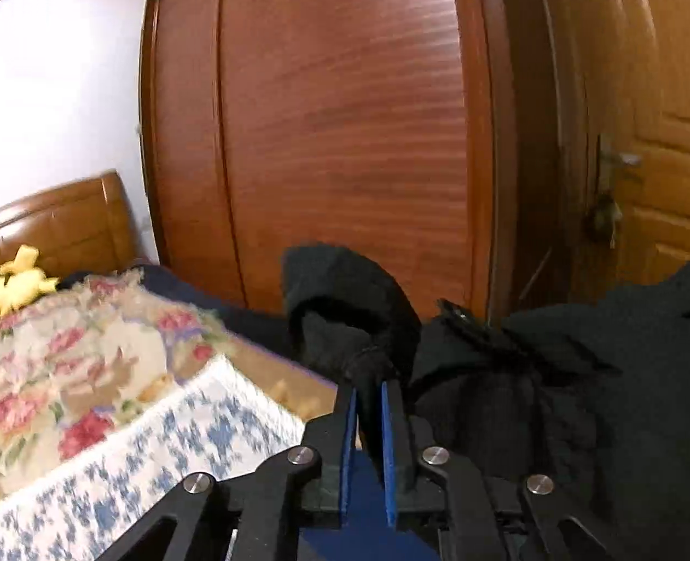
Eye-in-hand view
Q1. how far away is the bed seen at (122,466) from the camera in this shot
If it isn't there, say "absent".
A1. 35.1 centimetres

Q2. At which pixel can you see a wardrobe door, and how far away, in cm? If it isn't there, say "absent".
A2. (346,121), 52.5 centimetres

